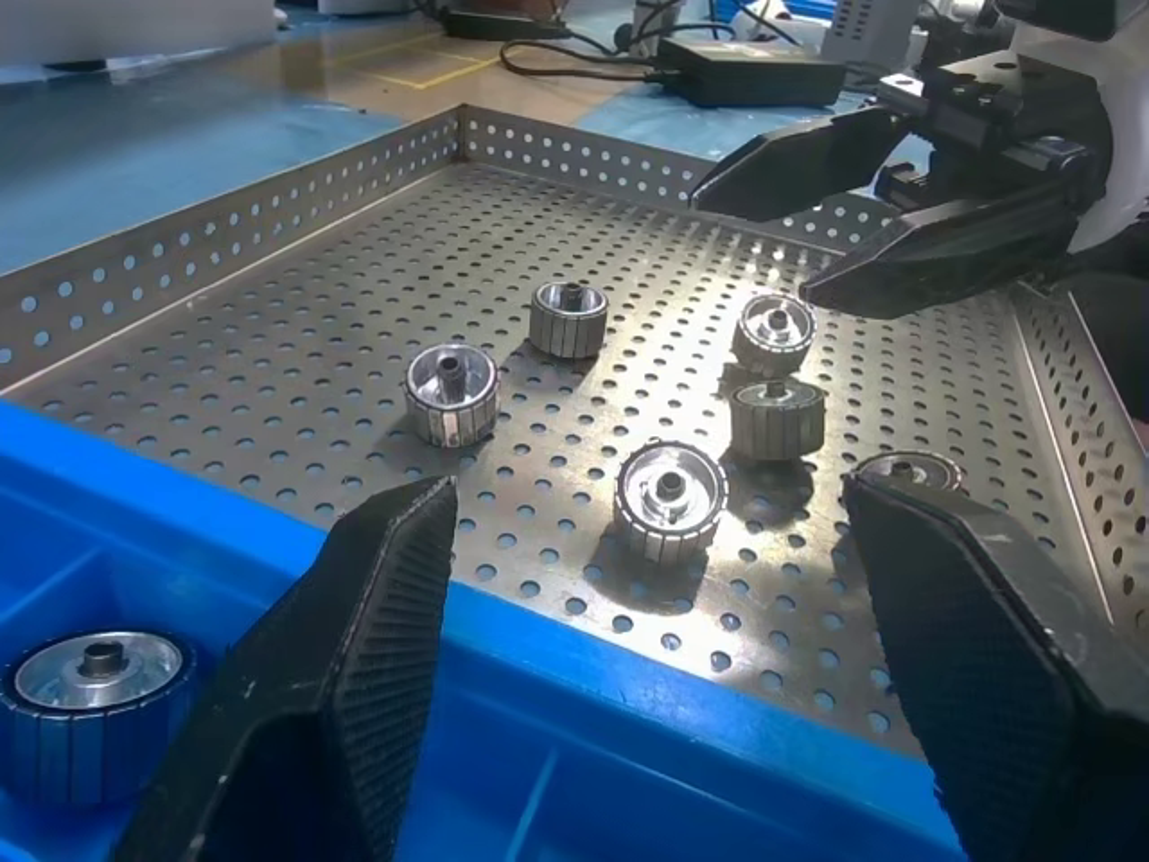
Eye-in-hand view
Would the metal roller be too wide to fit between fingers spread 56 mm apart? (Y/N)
N

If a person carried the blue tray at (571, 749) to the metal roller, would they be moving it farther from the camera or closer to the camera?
farther

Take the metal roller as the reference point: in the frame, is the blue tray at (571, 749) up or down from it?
down

